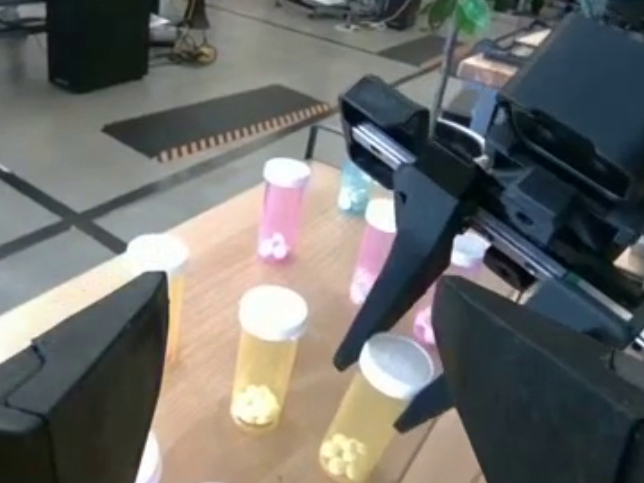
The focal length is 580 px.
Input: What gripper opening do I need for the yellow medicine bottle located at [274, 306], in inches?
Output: 0.9
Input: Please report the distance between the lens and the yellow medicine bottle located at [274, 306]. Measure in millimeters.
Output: 228
